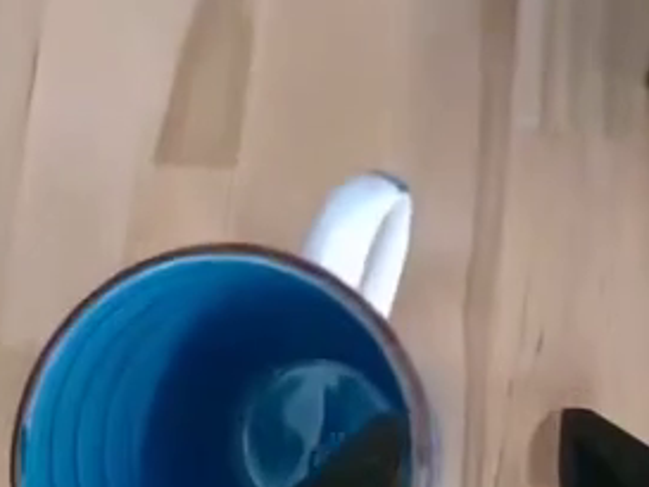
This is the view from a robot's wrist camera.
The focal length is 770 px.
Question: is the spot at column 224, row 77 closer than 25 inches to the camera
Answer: yes

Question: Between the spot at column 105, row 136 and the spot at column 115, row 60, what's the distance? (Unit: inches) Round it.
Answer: 1 inch

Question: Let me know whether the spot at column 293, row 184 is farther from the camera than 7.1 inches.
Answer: yes

